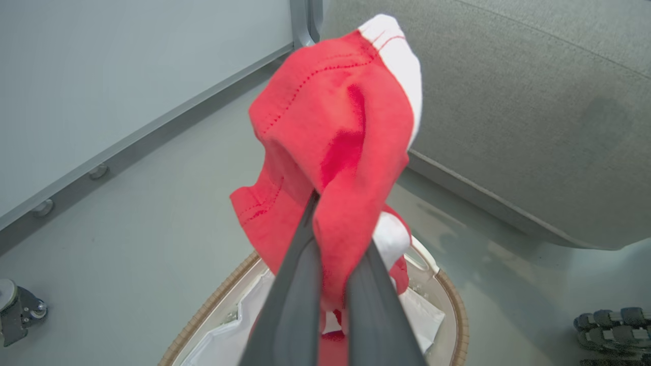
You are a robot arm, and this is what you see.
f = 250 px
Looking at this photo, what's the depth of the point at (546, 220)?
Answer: Its depth is about 346 millimeters.
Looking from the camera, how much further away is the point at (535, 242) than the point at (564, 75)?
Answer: 217 millimeters, approximately.
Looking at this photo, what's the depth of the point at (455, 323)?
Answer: 259 millimeters or so.
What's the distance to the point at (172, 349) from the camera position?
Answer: 225 millimeters, roughly.
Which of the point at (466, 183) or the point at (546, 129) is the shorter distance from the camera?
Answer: Going with the point at (546, 129).
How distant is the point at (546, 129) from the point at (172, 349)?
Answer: Roughly 460 millimeters.
